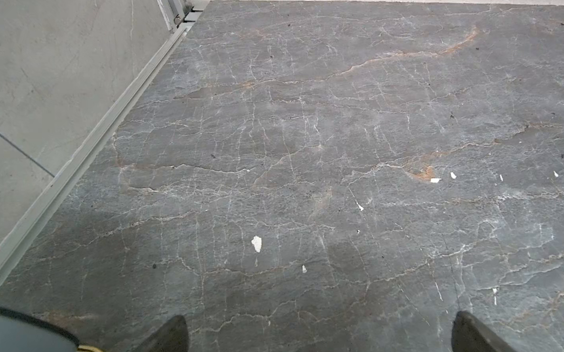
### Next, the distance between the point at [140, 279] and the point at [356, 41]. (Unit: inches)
Approx. 11.4 inches

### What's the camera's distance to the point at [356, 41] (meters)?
Approx. 0.294 meters

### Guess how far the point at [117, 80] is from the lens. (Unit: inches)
Approx. 14.3 inches

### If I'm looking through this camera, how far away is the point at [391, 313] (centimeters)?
Approx. 13.5 centimeters

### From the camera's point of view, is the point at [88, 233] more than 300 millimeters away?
No

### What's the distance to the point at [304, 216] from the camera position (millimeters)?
Approx. 178 millimeters

